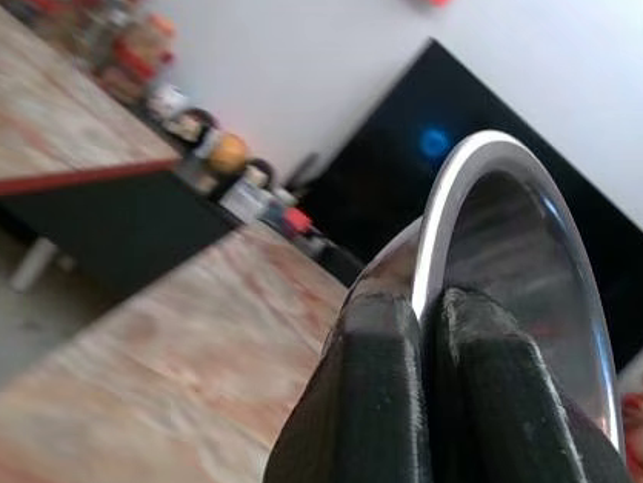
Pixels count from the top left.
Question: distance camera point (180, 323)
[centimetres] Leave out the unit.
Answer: 52.8

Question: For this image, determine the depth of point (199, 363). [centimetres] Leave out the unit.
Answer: 49.0

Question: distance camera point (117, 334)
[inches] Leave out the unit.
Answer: 17.8

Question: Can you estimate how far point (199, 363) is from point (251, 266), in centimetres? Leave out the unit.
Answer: 30.4

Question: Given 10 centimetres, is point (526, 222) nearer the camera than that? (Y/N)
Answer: N.

